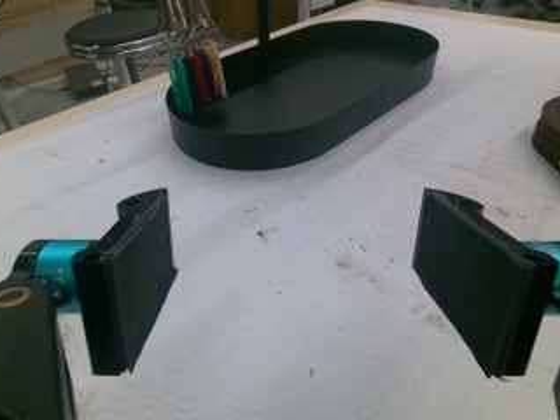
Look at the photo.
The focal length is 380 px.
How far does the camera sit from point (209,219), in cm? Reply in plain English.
The camera sees point (209,219) at a depth of 23.5 centimetres.
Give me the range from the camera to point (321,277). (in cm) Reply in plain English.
Point (321,277) appears at a camera distance of 19.9 centimetres.
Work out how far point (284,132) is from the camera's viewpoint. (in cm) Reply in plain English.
The estimated depth of point (284,132) from the camera is 25.7 centimetres.
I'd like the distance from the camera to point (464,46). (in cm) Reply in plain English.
The distance from the camera to point (464,46) comes out to 45.3 centimetres.
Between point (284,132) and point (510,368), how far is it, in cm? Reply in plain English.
In the real scene, point (510,368) and point (284,132) are separated by 20.3 centimetres, point to point.
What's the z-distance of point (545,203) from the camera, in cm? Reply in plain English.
Relative to the camera, point (545,203) sits at a depth of 23.8 centimetres.
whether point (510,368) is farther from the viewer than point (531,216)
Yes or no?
no
